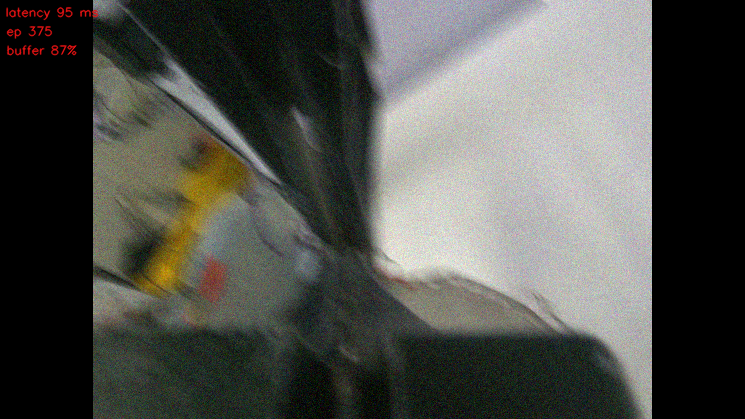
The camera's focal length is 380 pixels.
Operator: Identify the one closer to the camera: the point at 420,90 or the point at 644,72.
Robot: point at 644,72
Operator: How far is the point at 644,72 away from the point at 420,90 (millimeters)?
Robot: 376
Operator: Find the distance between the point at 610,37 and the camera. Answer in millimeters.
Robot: 509
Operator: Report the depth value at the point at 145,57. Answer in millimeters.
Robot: 410
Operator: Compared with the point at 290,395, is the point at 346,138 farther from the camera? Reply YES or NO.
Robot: YES
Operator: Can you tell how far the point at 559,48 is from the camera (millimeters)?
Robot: 556
